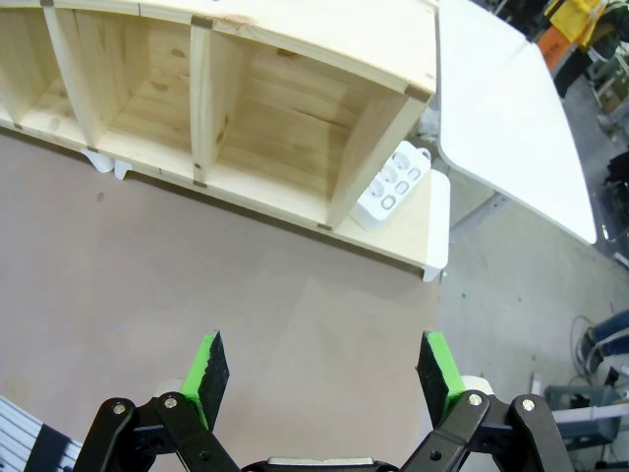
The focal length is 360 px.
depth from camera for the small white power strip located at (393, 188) ~541 mm
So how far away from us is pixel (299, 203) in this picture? ~509 mm
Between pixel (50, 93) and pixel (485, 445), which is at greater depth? pixel (50, 93)
